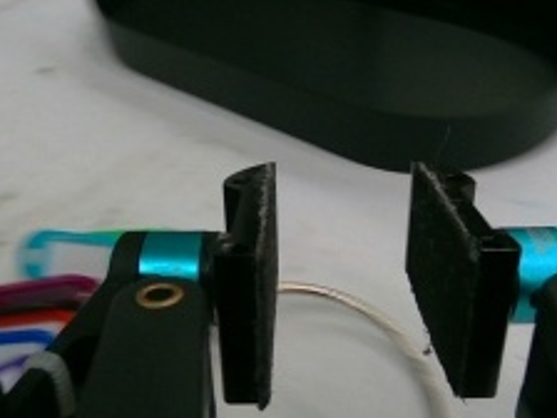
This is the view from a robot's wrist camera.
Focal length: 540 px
> From the camera, how far is the spot at (302,65) in centimetres? Leave out the unit.
30.2
> Report the depth value at the spot at (409,60). Use centimetres. Leave out the unit.
29.4
> If you stretched a string from the spot at (431,48) straight to the spot at (386,307), how long would it be in centimetres? Leave out the unit.
17.6
> I'm trying to tell which is farther from the camera, the spot at (386,307) or the spot at (431,48).
spot at (431,48)
> Could you check which is nearer to the camera, the spot at (157,75) or the spot at (364,389)?
spot at (364,389)
> Camera distance of the spot at (150,352) in centimetres? Leave out the unit.
6.3
> Based on this photo, what's the distance between the spot at (364,389) and the spot at (157,75) in centimetres? Leave out the unit.
21.0
